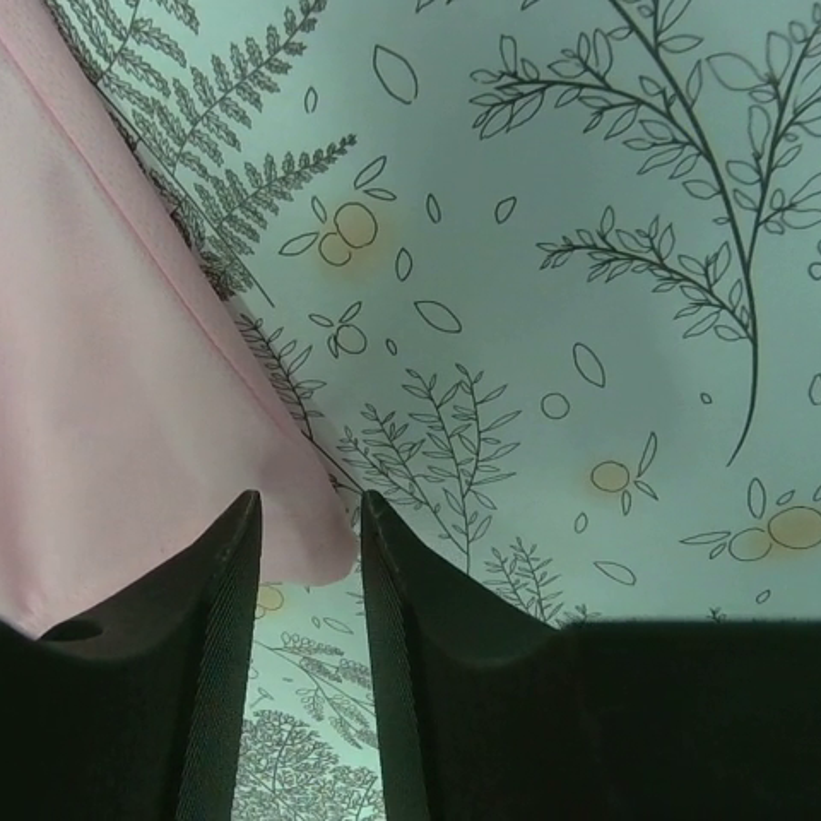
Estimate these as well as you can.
1. Depth of the pink cloth seen at (19, 402) from the viewer?
16.9 cm.
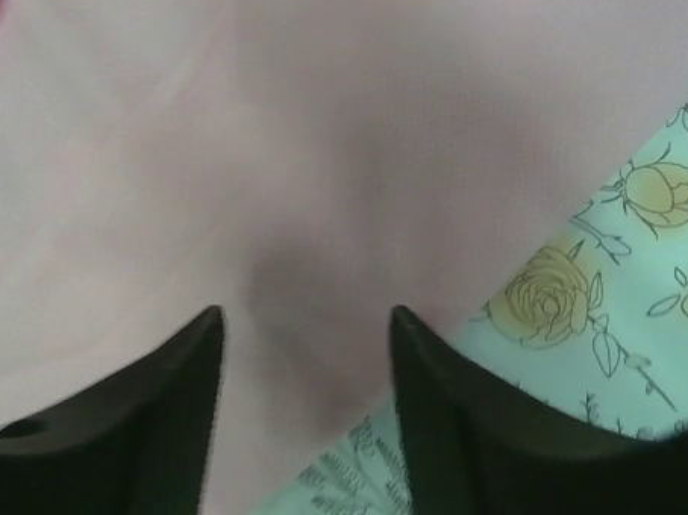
2. Depth of the floral cloth seen at (646, 323) from the viewer?
15.2 cm.
